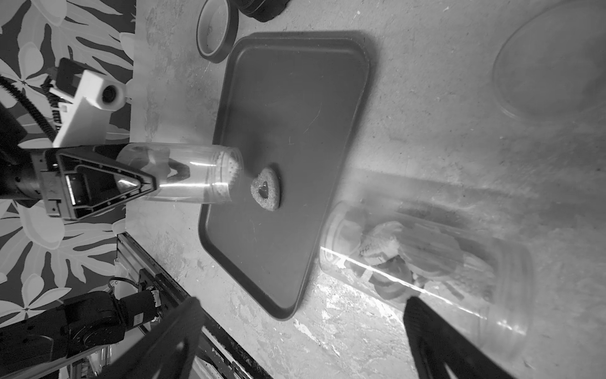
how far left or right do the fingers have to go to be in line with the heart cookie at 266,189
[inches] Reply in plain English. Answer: Roughly 1.8 inches to the left for the heart cookie at 266,189.
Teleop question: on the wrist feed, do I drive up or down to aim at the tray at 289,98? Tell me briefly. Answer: Up, in its own frame.
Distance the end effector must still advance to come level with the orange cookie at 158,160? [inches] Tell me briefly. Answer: Close to 6.1 inches.
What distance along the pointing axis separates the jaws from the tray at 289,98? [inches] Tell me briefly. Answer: 8.5 inches in the pointing direction.
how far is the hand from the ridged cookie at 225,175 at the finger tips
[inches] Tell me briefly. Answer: Approximately 6.7 inches.
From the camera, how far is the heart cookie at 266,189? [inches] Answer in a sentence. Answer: That's 10.4 inches.
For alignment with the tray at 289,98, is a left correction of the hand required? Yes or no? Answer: Yes.
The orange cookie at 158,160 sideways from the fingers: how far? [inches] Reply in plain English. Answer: Roughly 6.2 inches to the left for the orange cookie at 158,160.
